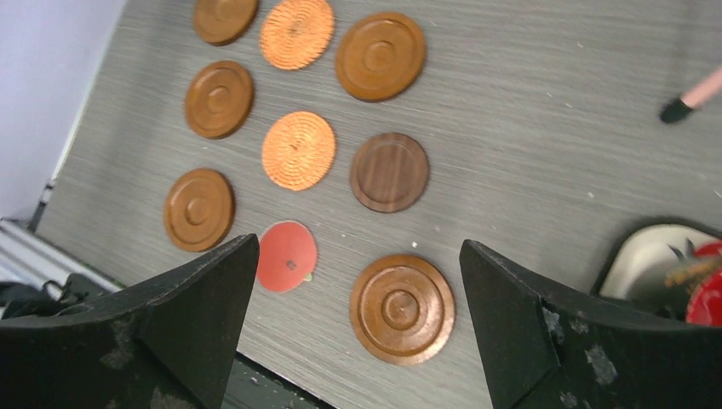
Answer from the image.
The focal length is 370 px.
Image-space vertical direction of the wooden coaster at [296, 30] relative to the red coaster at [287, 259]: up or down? up
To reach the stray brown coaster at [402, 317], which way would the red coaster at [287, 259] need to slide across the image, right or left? right
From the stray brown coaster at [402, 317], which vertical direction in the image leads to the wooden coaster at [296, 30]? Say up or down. up
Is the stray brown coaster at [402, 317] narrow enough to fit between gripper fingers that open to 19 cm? yes
